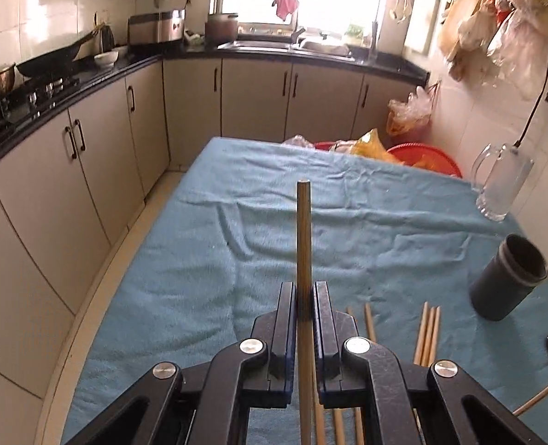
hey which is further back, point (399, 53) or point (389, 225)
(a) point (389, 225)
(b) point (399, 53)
b
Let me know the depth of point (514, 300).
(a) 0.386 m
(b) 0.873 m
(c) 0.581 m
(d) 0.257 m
d
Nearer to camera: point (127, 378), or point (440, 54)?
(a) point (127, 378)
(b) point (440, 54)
a
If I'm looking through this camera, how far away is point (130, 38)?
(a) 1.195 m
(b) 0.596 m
a
